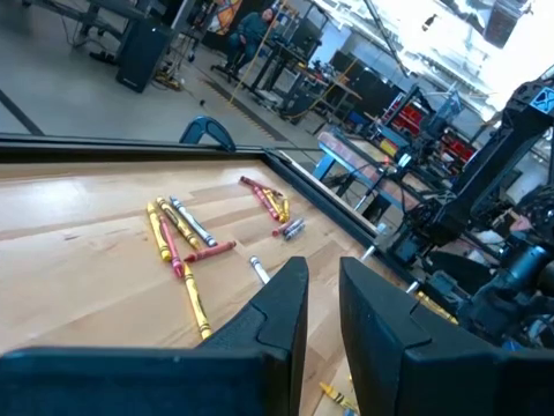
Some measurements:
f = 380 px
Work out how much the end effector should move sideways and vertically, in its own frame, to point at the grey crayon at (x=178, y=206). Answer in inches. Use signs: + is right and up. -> -5.9, -3.8
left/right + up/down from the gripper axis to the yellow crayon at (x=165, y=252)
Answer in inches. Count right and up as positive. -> -5.5, -4.4
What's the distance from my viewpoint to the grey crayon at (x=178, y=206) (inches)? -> 18.0
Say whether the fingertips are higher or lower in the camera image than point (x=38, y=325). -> higher
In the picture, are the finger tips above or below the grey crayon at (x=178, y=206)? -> below
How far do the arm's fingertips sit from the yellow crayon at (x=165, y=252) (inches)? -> 11.9
